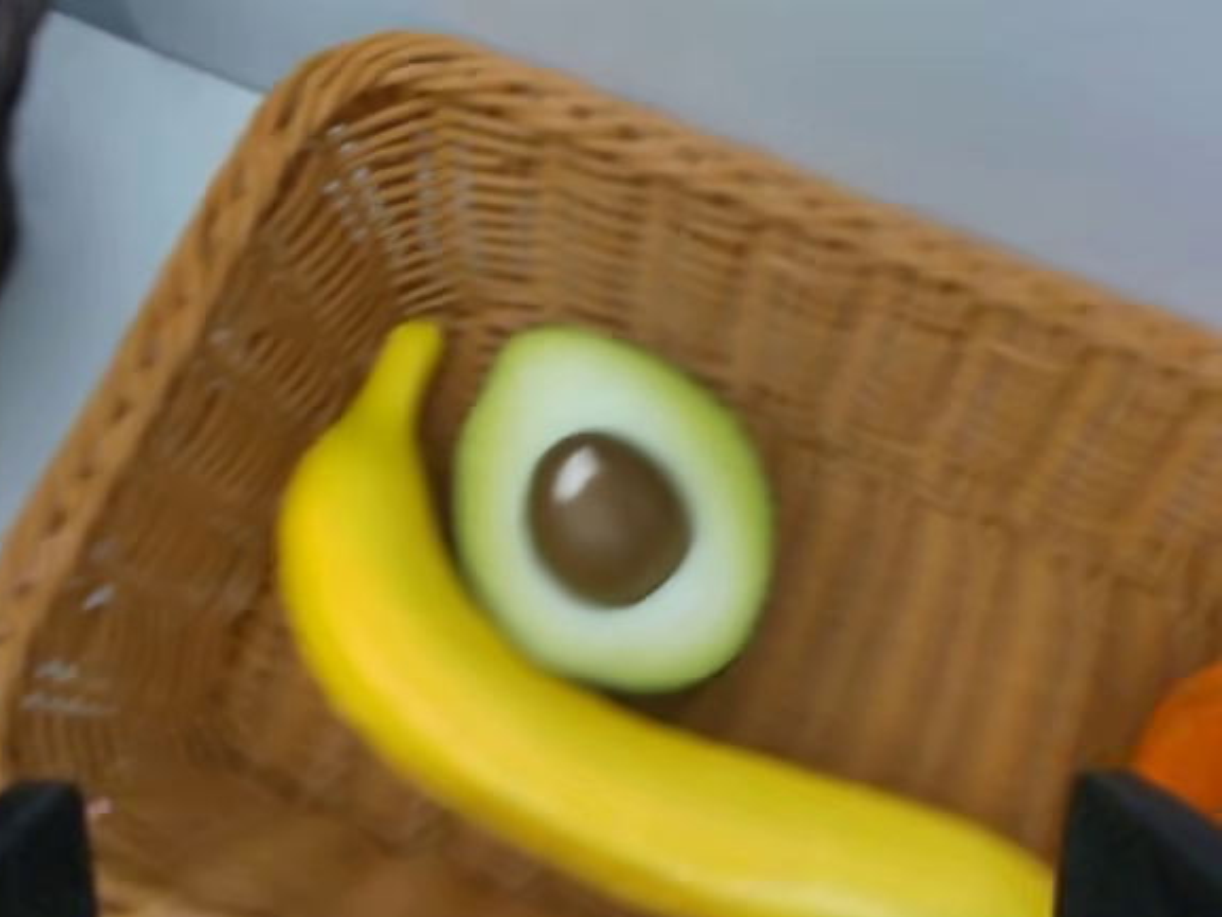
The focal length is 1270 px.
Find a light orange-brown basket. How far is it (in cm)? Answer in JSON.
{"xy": [990, 435], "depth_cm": 31.4}
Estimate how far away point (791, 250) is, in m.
0.289
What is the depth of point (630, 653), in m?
0.272
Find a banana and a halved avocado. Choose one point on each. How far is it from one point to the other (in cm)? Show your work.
Banana: pixel (740, 846), depth ≈ 25.4 cm
Halved avocado: pixel (613, 488), depth ≈ 26.9 cm
Offset in the image plane ≈ 7.6 cm
Depth offset = 26.9 - 25.4 = 1.5 cm
Straight-line distance = √(offset in the image plane² + depth offset²) = √(7.6² + 1.5²) = 7.7 cm
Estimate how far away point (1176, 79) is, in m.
0.255
